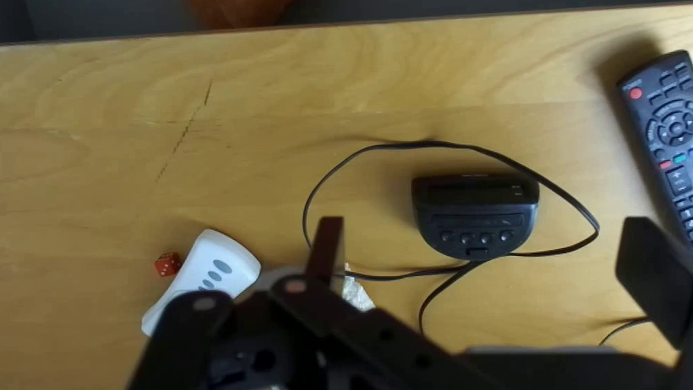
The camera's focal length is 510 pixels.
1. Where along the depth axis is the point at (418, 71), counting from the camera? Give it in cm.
Close to 37.4 centimeters.
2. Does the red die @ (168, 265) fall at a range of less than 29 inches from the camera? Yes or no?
Yes
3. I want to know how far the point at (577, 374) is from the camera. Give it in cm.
Its depth is about 8.8 centimeters.
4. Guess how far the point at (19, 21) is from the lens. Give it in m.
Its depth is about 0.628 meters.
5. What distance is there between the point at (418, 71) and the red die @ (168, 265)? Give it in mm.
I get 274 millimeters.
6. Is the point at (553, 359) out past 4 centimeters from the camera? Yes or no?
Yes
